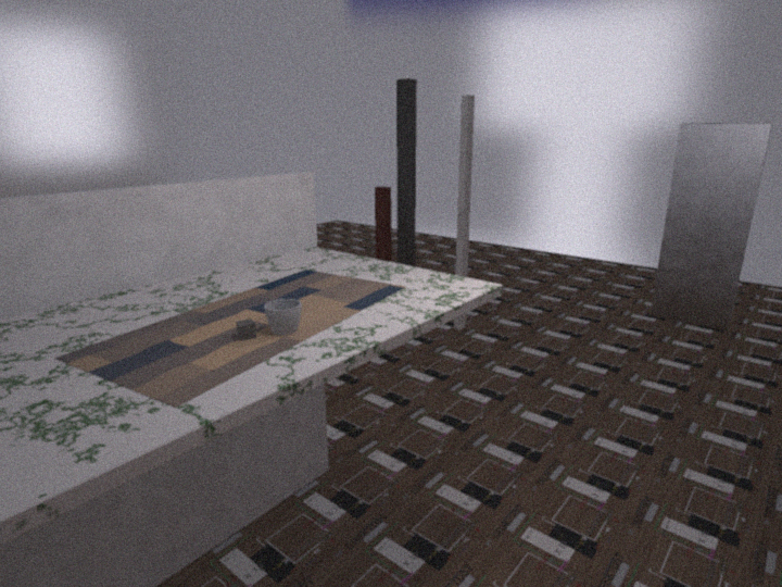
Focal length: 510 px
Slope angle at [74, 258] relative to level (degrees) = 90 degrees
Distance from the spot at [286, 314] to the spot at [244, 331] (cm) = 8.0 cm
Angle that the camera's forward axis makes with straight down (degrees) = 72 degrees
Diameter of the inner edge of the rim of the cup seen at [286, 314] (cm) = 6.3 cm
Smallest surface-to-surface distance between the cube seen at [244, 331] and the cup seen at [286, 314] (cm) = 2.4 cm
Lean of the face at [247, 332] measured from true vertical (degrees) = 0 degrees
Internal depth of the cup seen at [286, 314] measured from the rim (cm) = 5.1 cm
